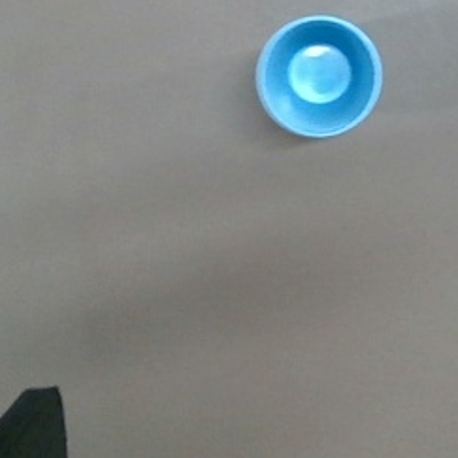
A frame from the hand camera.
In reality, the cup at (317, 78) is 9cm wide.
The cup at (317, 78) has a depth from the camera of 58cm.
